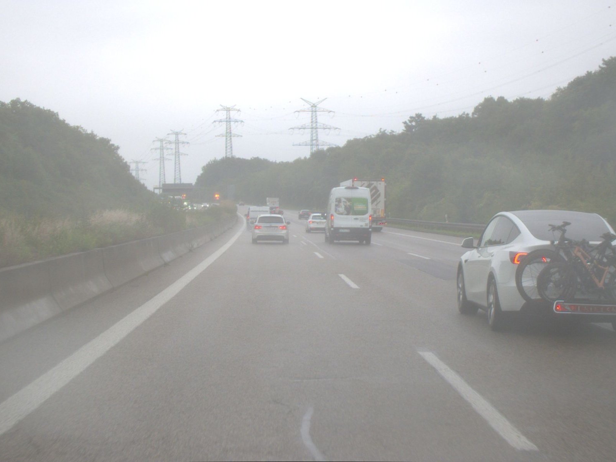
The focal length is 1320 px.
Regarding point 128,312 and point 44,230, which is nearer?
point 128,312

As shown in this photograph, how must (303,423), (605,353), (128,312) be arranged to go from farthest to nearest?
(128,312)
(605,353)
(303,423)

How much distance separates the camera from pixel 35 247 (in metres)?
19.2

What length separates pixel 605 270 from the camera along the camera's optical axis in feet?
48.8

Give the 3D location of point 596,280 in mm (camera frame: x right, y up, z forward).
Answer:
(3278, -554, 15010)

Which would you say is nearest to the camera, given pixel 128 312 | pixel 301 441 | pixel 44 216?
pixel 301 441

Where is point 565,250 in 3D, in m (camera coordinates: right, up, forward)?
(2.93, -0.22, 15.02)

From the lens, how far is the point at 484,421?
996 centimetres

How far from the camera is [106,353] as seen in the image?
14506 millimetres

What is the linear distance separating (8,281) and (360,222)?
4653 cm

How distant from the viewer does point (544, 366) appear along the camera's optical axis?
15161 millimetres

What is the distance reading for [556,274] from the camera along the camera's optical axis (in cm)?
1473

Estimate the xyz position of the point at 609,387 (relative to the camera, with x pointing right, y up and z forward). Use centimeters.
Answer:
(330, -170, 1449)

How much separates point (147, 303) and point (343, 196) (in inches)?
1558

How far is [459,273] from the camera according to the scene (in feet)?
49.9

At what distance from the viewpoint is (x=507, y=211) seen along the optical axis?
1516 cm

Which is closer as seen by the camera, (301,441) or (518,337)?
(301,441)

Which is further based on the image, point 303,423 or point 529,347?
point 529,347

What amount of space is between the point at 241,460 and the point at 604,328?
7104 millimetres

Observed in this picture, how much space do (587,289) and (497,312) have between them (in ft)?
3.44

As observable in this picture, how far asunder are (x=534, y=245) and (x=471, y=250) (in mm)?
721

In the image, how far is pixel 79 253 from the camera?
2148 cm

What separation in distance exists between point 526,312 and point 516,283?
155 centimetres
